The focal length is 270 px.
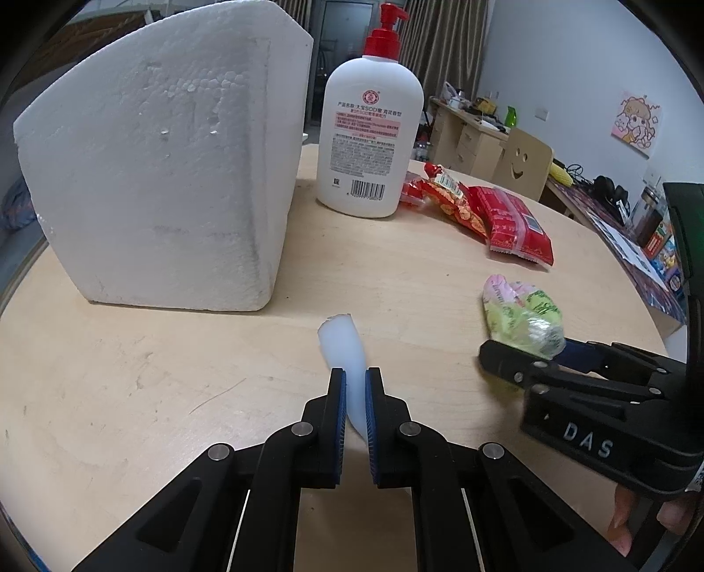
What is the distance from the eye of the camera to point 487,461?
0.06 m

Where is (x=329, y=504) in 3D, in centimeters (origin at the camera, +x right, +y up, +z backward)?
(-1.1, -8.7, -9.6)

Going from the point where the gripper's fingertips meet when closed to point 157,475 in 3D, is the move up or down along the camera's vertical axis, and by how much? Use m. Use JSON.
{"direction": "down", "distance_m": 0.047}

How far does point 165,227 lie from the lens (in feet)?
0.33

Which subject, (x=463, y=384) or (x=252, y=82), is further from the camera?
(x=463, y=384)

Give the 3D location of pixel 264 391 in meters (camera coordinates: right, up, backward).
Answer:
(-0.045, -0.043, -0.127)

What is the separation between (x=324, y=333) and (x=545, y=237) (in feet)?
0.78

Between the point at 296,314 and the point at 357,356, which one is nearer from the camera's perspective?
the point at 357,356

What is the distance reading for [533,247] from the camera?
22.0 cm

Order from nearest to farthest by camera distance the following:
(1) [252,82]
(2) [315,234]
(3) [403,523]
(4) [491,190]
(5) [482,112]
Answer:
(1) [252,82]
(3) [403,523]
(2) [315,234]
(4) [491,190]
(5) [482,112]

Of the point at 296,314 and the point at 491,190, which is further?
the point at 491,190

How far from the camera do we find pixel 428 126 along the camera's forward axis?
2219mm

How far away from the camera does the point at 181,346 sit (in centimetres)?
13.3

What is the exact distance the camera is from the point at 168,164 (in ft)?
0.25

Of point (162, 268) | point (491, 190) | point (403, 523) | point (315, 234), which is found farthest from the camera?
point (491, 190)

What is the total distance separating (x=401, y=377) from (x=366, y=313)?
0.05 m

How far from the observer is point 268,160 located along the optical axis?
10.2 cm

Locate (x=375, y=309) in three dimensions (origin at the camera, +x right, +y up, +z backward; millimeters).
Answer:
(14, -2, -171)

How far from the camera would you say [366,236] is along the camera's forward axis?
220 mm

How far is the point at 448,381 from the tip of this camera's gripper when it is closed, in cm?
5.6

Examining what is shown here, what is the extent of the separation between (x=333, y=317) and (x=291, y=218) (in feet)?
0.39

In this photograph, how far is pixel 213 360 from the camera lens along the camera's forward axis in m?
0.13

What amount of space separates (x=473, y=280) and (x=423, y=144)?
102.22 inches

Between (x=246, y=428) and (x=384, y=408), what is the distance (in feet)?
0.23

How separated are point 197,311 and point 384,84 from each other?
0.20 meters

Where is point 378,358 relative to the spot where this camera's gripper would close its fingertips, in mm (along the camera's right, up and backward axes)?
(14, 6, -18)

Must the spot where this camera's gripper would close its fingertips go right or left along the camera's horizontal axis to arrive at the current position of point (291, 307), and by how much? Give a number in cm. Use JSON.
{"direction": "left", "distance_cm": 3.8}
